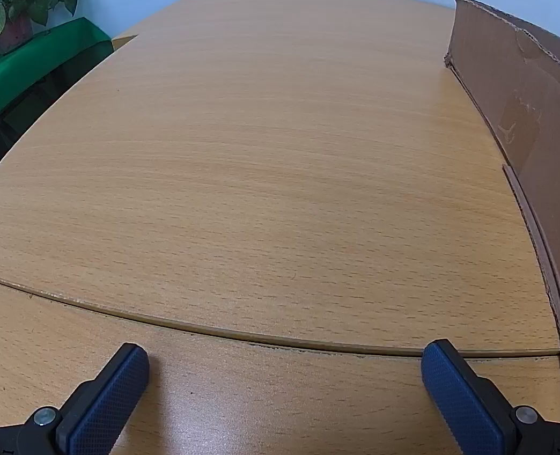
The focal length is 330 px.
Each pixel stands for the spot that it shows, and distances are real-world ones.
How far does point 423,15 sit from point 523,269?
0.52m

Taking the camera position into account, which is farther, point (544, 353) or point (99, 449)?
point (544, 353)

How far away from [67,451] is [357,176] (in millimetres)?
166

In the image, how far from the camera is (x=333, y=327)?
0.382 ft

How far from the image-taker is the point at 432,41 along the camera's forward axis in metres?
0.34

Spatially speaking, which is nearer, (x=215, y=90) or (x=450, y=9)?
(x=215, y=90)

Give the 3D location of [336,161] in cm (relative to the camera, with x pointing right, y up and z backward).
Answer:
(3.0, 3.6, -17.4)

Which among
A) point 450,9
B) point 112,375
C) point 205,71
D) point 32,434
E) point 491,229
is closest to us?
point 32,434

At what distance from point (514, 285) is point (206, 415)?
0.14 metres

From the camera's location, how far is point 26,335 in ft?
0.37

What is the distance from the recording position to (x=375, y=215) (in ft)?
0.49

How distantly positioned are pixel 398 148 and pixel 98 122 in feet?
0.70

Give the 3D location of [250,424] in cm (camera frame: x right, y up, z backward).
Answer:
(-1.0, -6.5, -9.5)

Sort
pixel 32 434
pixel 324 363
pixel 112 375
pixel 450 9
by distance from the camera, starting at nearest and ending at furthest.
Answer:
pixel 32 434
pixel 112 375
pixel 324 363
pixel 450 9

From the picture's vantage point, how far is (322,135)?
0.620 feet

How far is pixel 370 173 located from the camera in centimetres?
16.9

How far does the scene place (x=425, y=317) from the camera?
0.12 meters

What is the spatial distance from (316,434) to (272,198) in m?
0.10

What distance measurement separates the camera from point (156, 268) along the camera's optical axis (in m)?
0.13

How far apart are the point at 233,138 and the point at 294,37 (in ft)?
0.67

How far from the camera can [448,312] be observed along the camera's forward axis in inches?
4.62

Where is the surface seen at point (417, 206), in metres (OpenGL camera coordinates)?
(0.068, 0.011, -0.153)

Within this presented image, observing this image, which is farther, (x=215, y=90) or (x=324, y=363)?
(x=215, y=90)
